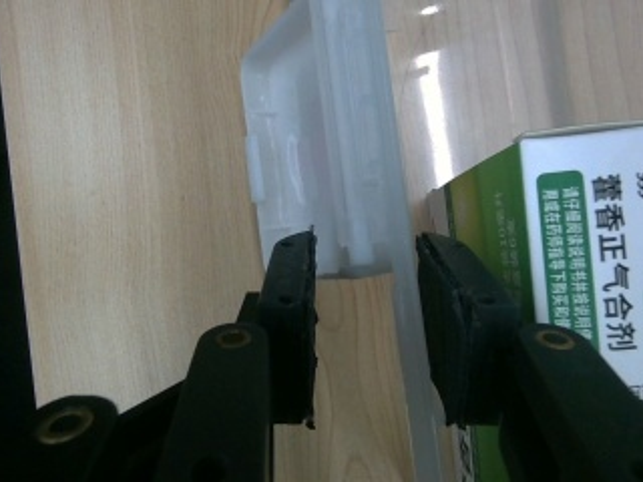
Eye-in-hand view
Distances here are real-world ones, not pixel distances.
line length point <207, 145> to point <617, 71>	16.9 cm
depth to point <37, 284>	18.6 cm
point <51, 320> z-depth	18.6 cm
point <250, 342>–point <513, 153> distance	6.3 cm
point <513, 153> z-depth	8.7 cm
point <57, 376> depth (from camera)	18.5 cm
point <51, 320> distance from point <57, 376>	2.4 cm
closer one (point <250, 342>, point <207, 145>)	point <250, 342>
